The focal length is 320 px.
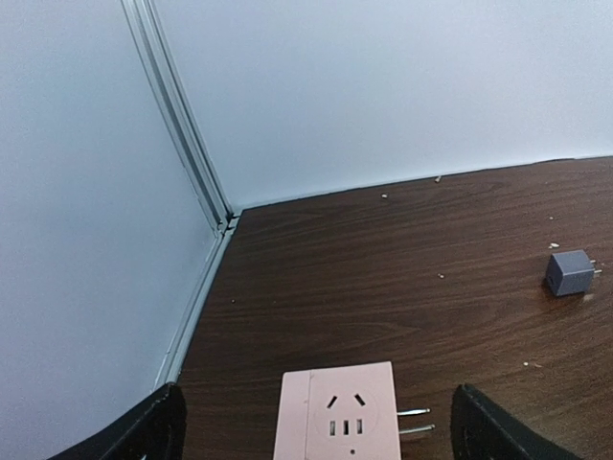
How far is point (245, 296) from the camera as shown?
1.033 ft

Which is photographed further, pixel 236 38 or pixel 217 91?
pixel 217 91

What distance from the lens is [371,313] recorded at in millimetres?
261

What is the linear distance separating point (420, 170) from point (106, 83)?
421 mm

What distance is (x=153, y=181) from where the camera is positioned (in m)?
0.346

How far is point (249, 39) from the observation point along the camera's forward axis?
0.355 meters

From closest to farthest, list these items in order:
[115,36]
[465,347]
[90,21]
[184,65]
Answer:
[465,347]
[90,21]
[115,36]
[184,65]

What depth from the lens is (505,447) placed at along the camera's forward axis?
5.8 cm

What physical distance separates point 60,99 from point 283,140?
29.2 centimetres

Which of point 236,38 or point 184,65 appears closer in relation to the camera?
point 236,38

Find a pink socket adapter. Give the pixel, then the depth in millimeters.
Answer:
(335,414), 140 millimeters

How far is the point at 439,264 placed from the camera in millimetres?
285

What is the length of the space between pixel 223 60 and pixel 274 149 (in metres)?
0.145

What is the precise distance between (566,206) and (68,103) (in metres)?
0.535

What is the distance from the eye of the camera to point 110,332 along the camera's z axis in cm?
23.8

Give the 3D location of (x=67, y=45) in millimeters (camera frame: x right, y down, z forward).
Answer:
(-240, -188, 209)

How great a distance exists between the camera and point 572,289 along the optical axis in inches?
8.10

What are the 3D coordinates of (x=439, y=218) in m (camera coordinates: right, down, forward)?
(0.138, -0.023, 0.340)
